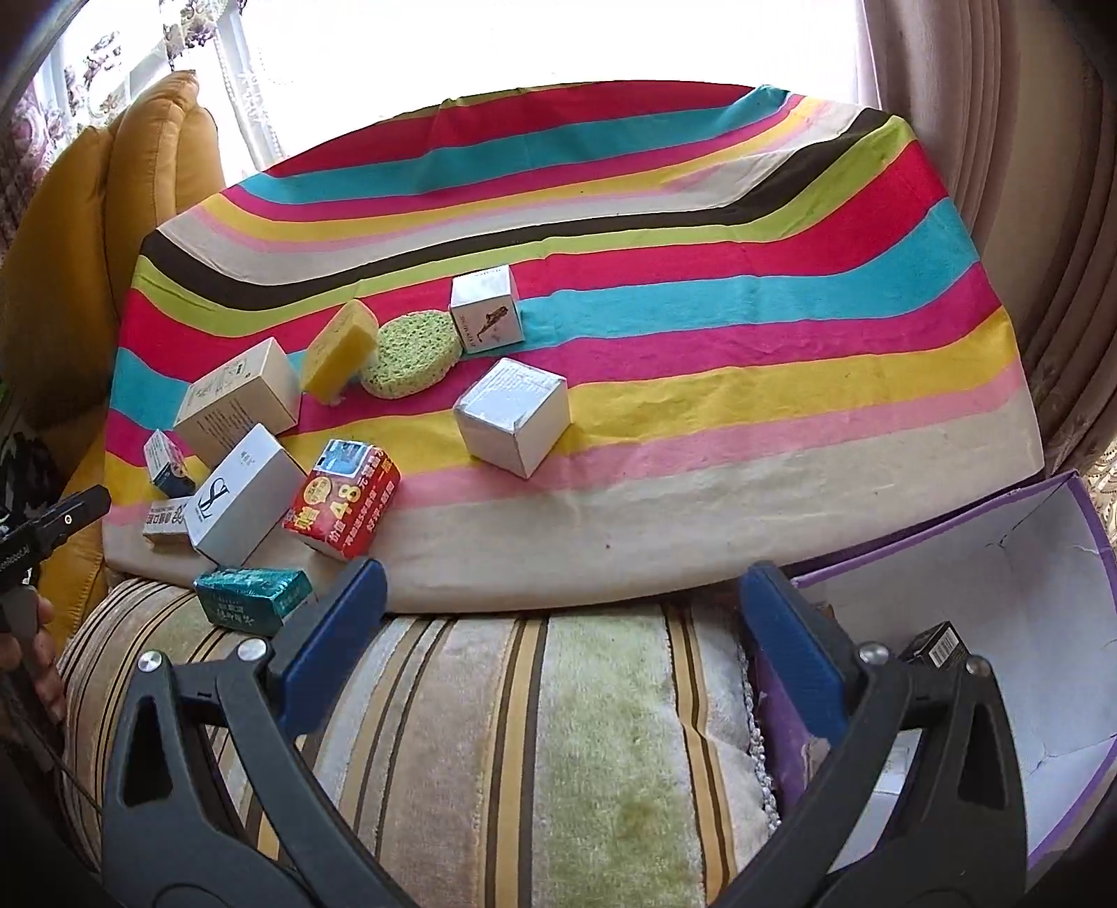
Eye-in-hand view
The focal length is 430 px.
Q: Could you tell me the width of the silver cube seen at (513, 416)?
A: My estimate is 5.1 centimetres.
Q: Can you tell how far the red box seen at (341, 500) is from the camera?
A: Its depth is about 18.4 centimetres.
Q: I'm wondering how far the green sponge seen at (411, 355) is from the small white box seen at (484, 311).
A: Roughly 5.8 centimetres in a straight line.
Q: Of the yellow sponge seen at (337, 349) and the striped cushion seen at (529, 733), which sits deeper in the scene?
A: The yellow sponge lies farther out.
